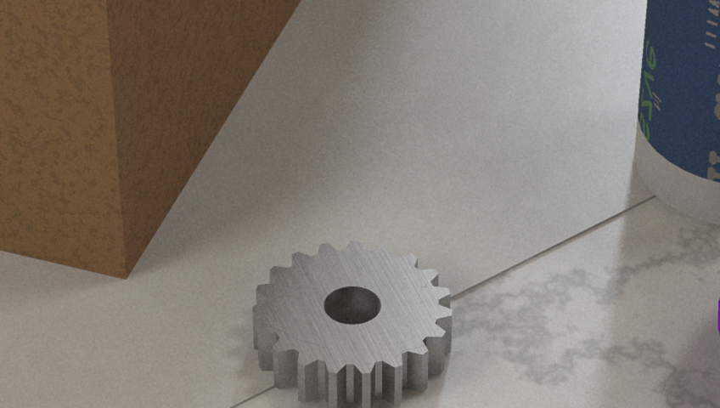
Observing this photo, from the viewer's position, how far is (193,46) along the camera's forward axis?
2.407ft

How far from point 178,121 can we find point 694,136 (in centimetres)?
14.3

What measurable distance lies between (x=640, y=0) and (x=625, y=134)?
69 millimetres

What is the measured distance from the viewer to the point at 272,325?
687 mm

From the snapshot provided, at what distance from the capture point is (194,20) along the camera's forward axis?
0.73 m

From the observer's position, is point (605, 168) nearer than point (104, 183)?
No

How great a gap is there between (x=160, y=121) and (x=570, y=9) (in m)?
0.16

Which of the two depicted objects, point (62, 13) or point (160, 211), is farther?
point (160, 211)

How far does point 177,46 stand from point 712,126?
0.15 metres

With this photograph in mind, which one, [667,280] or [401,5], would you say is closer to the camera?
[667,280]

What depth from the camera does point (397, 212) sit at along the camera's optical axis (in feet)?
2.44

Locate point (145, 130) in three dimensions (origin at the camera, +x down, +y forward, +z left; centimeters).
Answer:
(-2.0, 71.1, 5.8)

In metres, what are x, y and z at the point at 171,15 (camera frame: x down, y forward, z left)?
(-0.051, 0.712, 0.051)

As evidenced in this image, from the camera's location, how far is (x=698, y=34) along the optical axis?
27.74 inches

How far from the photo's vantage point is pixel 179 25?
2.359ft

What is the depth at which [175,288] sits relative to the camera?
0.72m

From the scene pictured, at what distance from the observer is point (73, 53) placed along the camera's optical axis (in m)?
0.68
